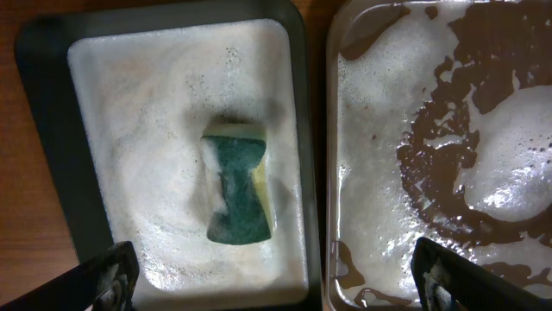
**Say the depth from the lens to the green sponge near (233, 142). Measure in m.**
0.20 m.

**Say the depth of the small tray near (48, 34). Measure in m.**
0.19 m.

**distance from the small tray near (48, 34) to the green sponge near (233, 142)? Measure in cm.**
They're about 15 cm apart.

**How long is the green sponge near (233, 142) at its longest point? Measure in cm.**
Somewhere around 9 cm.

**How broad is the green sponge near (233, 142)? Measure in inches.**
Best guess: 2 in.

